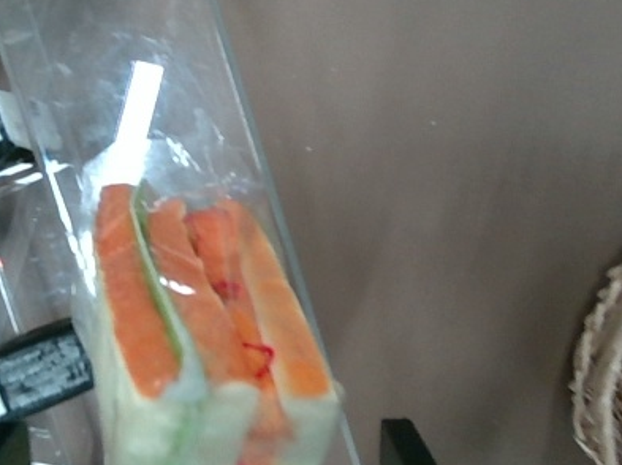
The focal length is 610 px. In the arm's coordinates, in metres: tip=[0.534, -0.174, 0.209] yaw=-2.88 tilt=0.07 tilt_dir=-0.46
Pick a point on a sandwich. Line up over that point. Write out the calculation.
Sandwich: pixel (209, 408)
Going straight down, the gripper lands at: (210, 426)
Offset right in the picture ≈ 0.005 m
Offset up in the picture ≈ 0.019 m
Picture right, in the arm's axes = (cos(yaw), sin(yaw)) = (cos(-2.88), sin(-2.88)) = (-0.966, -0.259)
Picture up, in the arm's axes = (-sin(yaw), cos(yaw)) = (0.259, -0.966)
Move = offset right * picture right + offset up * picture up = 0.005 * (-0.966, -0.259) + 0.019 * (0.259, -0.966) = (0.000, -0.020) m
Target = tip + move = (0.534, -0.174) + (0.000, -0.020) = (0.534, -0.194) m
Length of the move = sqrt(0.000^2 + (-0.020)^2) = 0.02000 m
Already lined up (within 0.02 m)? 0.02000 >= 0.02, so no
